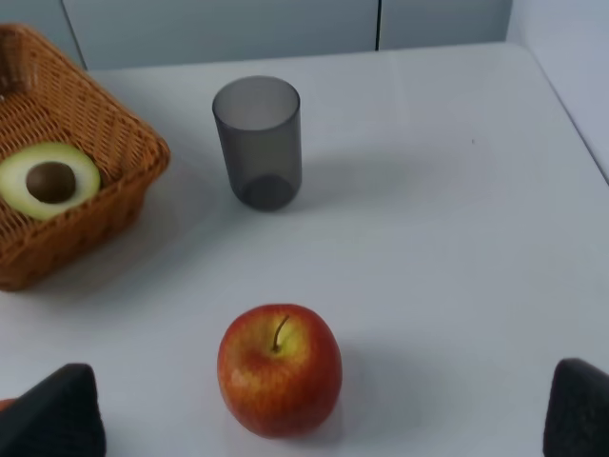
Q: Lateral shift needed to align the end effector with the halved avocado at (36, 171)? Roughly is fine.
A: 22 cm to the left
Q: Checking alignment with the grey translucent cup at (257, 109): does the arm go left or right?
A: left
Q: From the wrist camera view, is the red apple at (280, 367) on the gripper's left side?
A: yes
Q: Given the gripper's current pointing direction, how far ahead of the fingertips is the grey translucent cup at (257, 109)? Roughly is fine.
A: approx. 40 cm
